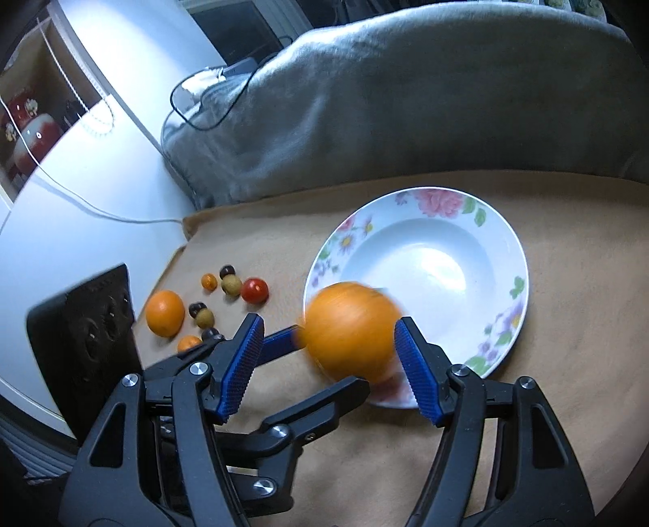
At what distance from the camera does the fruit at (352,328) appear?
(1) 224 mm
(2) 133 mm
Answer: (2)
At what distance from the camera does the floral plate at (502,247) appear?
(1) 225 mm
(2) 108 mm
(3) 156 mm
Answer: (3)
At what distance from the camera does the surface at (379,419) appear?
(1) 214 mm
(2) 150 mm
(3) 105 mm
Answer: (2)
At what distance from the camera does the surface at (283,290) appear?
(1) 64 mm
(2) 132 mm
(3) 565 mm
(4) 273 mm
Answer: (4)
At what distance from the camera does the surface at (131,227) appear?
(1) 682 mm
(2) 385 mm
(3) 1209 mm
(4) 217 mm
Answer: (2)
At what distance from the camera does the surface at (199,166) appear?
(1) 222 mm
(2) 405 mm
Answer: (2)
